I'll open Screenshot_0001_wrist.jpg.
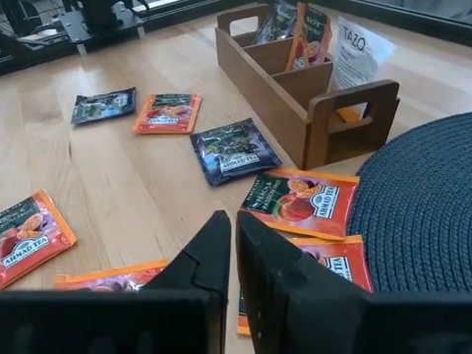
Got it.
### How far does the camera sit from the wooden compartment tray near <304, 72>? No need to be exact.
310 millimeters

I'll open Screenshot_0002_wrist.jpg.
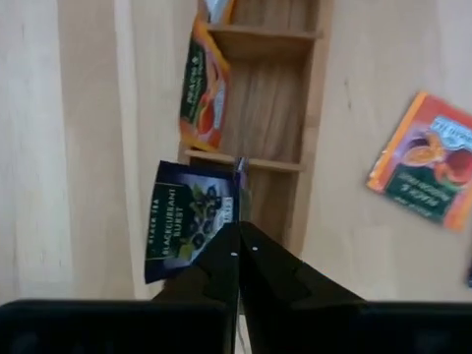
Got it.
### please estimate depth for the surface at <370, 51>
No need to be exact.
233 millimeters

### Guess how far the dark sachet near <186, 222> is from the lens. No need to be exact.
178 millimeters

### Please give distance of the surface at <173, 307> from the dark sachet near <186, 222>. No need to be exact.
146 millimeters

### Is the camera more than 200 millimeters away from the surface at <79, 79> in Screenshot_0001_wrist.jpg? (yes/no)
yes

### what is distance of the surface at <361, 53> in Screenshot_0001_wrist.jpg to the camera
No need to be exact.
263 millimeters

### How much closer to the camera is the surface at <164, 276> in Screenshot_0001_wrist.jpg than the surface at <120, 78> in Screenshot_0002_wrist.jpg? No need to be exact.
179 millimeters

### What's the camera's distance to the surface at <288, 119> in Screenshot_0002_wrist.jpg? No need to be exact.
228 millimeters

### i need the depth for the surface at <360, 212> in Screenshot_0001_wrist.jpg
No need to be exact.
235 millimeters

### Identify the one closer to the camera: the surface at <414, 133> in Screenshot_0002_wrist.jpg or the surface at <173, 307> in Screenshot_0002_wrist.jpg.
the surface at <173, 307> in Screenshot_0002_wrist.jpg

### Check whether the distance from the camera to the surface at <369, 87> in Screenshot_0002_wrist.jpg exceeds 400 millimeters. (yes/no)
no

